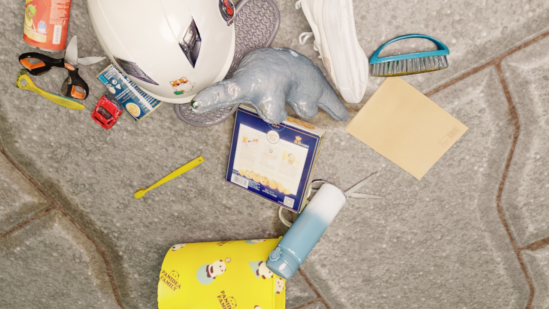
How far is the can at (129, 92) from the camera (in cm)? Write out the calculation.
Opposite edges: (107, 66), (150, 112)
Physical size across the line of sight ≈ 12.1 cm
Apparent size = √((150 − 107)² + (112 − 66)²) = 63 px
Focal length ≈ 390 px
Depth = focal length × physical size ÷ apparent size = 390 × 12.1 ÷ 63 = 74.9 cm
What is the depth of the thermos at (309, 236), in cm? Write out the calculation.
Opposite edges: (338, 188), (274, 273)
Physical size across the line of sight ≈ 21.8 cm
Apparent size = √((338 − 274)² + (273 − 188)²) = 106 px
Depth = focal length × physical size ÷ apparent size = 390 × 21.8 ÷ 106 = 80.2 cm
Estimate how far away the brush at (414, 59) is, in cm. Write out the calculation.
Opposite edges: (369, 61), (449, 50)
Physical size across the line of sight ≈ 14.9 cm
Apparent size = √((449 − 369)² + (61 − 50)²) = 81 px
Depth = focal length × physical size ÷ apparent size = 390 × 14.9 ÷ 81 = 71.7 cm
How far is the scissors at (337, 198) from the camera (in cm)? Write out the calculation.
Opposite edges: (304, 209), (377, 172)
Physical size across the line of sight ≈ 18.4 cm
Apparent size = √((377 − 304)² + (209 − 172)²) = 82 px
Depth = focal length × physical size ÷ apparent size = 390 × 18.4 ÷ 82 = 87.5 cm
